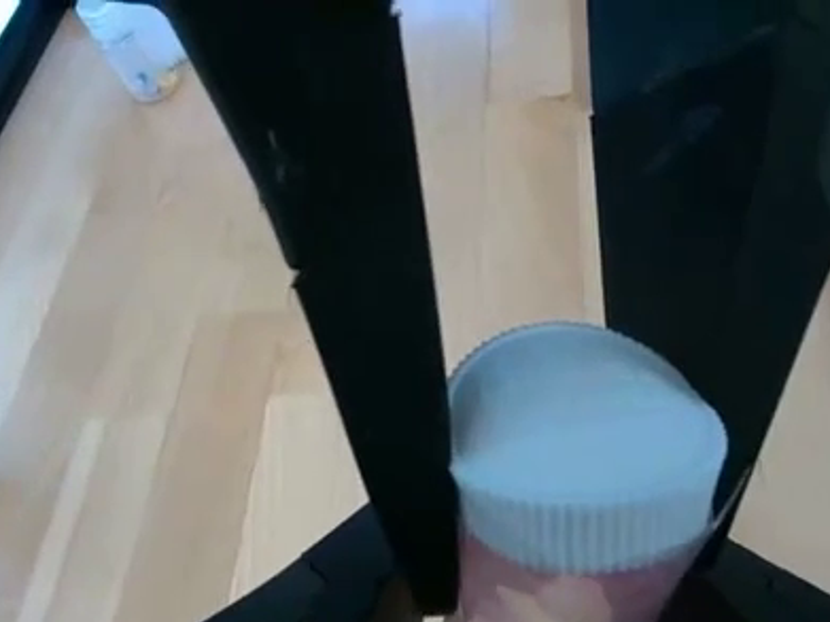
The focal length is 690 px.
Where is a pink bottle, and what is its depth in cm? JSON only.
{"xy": [584, 427], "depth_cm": 6.3}
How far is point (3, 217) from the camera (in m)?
0.424
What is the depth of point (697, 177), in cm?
6.8
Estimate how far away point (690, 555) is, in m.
0.067
